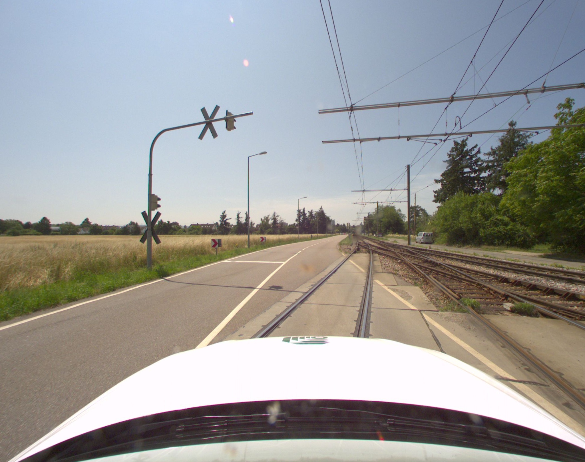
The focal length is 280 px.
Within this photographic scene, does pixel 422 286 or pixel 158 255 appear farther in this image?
pixel 158 255

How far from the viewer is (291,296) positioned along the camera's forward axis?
22.3 ft

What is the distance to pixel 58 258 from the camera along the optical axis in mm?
8484

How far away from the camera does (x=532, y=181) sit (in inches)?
746

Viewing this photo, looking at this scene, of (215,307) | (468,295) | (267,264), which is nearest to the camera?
(215,307)

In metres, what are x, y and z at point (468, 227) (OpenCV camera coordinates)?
(20.34, -0.38, 31.31)

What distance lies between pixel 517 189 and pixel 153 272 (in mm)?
24159

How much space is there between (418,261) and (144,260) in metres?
14.8

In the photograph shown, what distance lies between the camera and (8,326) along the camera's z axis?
4859mm

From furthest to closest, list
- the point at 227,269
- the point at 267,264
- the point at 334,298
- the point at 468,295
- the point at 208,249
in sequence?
the point at 208,249 → the point at 267,264 → the point at 227,269 → the point at 468,295 → the point at 334,298

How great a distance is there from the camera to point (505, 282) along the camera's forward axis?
9012mm

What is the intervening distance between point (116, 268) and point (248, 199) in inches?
598

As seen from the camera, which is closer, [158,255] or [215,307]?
[215,307]

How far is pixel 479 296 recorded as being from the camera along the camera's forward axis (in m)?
7.26

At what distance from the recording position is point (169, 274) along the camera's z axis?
10.2 m

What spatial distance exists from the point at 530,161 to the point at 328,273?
19443mm

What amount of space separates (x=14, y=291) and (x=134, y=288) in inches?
97.4

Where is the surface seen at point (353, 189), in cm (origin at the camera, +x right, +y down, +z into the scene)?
(861, -564, 3831)

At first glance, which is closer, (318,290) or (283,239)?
(318,290)

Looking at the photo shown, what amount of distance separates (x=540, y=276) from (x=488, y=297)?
16.8 feet

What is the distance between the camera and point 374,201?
37.6 m

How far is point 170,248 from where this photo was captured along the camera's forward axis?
14.6 m

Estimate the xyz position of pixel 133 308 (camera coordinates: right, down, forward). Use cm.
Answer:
(-335, 160, 594)
